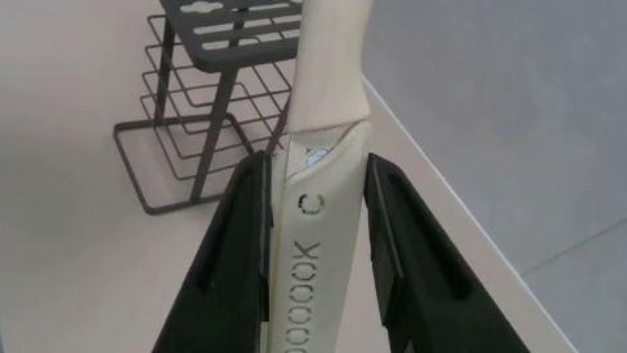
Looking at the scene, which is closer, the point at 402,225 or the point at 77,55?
the point at 402,225

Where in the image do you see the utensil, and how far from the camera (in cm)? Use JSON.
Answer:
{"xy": [325, 63], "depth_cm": 10.9}

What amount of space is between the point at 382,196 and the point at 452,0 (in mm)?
567

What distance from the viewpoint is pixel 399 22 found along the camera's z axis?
2.158 ft

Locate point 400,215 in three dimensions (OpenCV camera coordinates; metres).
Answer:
(0.019, 0.009, 0.098)

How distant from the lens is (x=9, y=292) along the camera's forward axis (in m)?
0.318

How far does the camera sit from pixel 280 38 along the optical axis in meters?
0.327

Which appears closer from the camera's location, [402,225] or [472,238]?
[402,225]

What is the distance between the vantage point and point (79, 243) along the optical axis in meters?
0.364

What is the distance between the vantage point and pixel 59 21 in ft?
1.672

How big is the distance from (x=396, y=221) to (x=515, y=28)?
1.734 feet

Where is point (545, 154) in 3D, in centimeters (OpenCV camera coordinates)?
(27.8, -2.6, 53.6)

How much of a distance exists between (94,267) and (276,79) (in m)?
0.392

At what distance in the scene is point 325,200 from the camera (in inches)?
4.53

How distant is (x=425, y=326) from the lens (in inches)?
2.85

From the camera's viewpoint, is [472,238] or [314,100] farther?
[472,238]

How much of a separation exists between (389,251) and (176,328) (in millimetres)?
44

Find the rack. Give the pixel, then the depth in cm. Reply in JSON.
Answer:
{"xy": [229, 11], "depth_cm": 32.4}

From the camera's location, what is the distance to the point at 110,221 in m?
0.389
